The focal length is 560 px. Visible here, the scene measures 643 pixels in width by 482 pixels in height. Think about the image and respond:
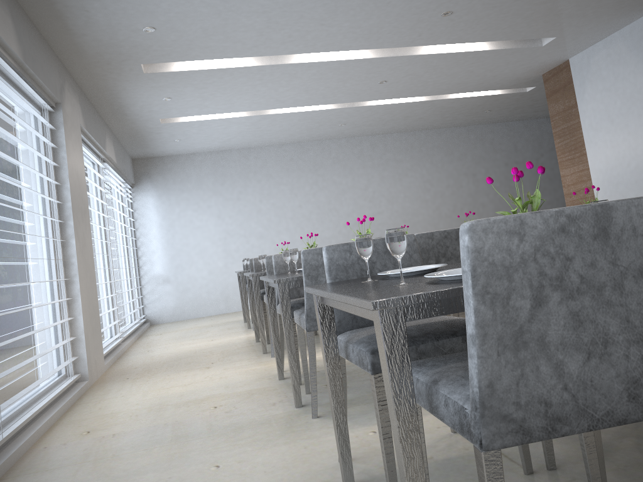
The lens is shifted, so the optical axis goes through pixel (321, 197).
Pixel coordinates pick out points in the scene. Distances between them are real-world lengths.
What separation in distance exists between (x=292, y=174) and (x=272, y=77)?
3468mm

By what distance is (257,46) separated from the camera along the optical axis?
15.3 ft

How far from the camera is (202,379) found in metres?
3.73

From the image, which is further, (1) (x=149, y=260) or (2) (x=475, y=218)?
(2) (x=475, y=218)

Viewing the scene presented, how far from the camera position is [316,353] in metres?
4.10

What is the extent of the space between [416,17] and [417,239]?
2465 millimetres

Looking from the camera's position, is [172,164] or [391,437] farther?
[172,164]

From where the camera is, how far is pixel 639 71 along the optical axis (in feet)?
17.6

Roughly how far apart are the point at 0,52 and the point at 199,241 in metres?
5.55

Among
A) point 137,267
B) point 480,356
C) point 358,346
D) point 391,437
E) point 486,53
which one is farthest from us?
point 137,267

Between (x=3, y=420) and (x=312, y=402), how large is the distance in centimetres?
155

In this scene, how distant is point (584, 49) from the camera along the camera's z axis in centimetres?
607

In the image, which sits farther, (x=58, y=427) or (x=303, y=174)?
(x=303, y=174)

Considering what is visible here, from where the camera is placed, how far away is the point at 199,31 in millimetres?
4181

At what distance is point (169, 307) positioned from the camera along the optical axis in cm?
826

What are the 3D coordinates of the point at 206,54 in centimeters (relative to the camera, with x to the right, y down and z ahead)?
(-97, -120, 467)

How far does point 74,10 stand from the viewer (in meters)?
3.59

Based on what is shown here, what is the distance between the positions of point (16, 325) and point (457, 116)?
6988mm

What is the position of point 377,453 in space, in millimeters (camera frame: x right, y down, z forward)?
(201, 917, 1986)

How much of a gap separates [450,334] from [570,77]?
562cm

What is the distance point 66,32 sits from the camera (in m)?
3.90

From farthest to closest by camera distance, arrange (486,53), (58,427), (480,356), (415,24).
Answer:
(486,53)
(415,24)
(58,427)
(480,356)

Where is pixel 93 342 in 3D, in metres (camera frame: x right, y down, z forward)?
(-1.77, 1.13, 4.32)
